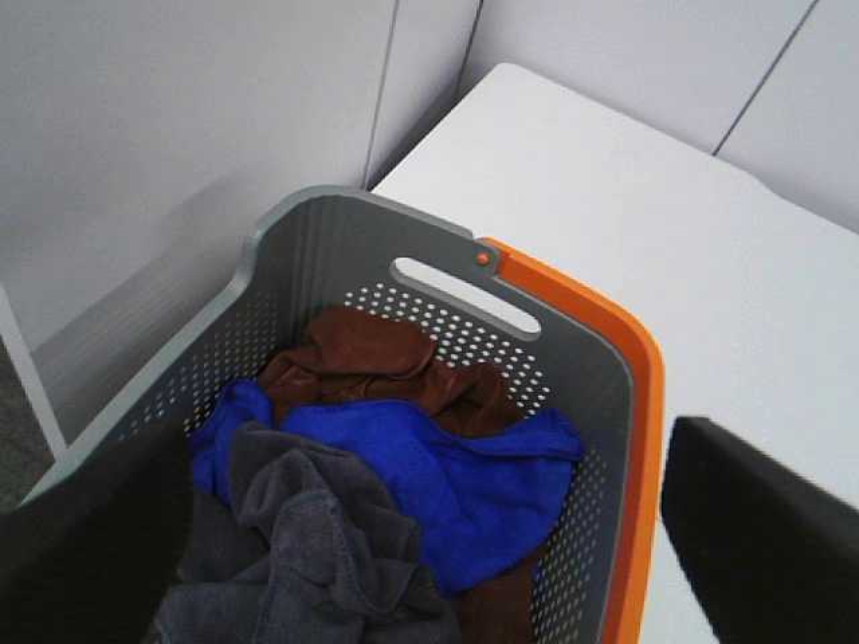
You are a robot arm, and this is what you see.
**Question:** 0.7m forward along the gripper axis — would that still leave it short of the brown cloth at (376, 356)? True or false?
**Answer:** False

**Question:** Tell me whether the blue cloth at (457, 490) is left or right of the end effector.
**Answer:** Right

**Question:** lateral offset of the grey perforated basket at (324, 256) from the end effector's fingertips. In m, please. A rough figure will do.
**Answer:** Left 0.07m

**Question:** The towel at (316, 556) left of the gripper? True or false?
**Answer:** True

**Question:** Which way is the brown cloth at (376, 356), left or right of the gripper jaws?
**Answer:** Left

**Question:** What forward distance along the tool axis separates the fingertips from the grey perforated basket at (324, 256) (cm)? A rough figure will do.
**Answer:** Roughly 36cm

